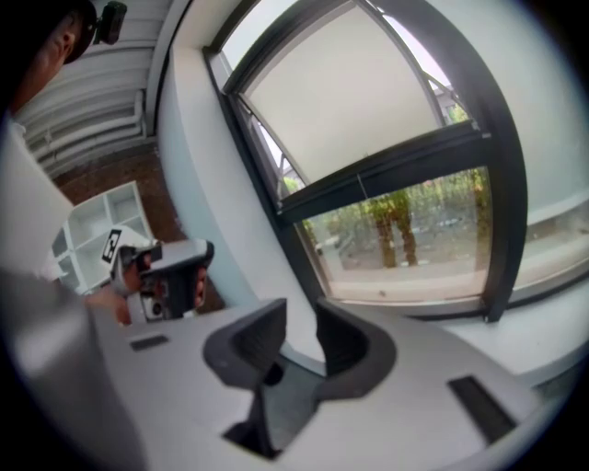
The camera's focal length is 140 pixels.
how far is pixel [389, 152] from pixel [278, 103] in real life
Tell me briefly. 66.2 cm or so.
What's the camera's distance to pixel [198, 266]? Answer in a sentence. Its depth is about 16.5 cm.
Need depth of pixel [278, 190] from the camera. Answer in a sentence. That's 69.9 cm.
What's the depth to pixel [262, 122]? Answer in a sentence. It's about 67.3 cm away.
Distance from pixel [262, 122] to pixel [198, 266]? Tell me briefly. Estimated: 85.4 cm.
